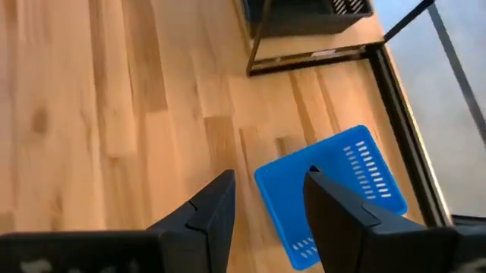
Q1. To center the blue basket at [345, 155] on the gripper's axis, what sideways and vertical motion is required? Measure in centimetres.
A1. 12.3cm to the right, 8.8cm down

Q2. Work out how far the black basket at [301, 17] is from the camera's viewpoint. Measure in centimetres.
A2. roughly 29.3cm

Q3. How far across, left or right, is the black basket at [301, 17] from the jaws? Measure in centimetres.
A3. 5.2cm to the right

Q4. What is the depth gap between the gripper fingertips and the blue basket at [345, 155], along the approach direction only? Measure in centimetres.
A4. roughly 21.4cm

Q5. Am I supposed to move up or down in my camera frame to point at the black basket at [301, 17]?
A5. up

